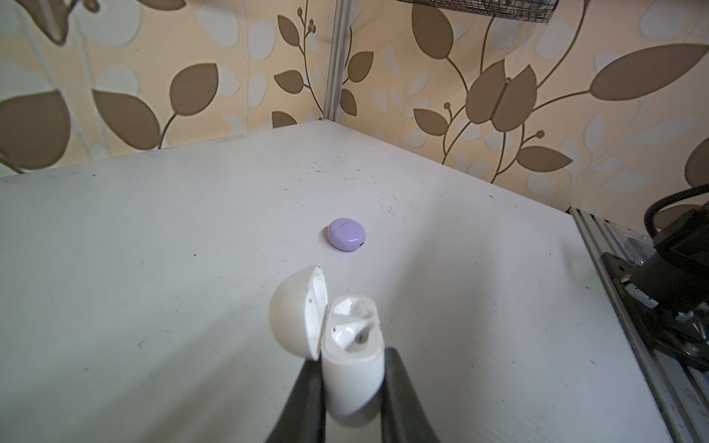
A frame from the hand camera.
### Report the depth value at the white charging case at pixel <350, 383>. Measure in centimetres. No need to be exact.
7

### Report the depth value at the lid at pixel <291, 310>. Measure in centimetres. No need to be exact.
8

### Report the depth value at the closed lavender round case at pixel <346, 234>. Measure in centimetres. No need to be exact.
31

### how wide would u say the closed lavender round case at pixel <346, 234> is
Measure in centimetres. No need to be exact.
5

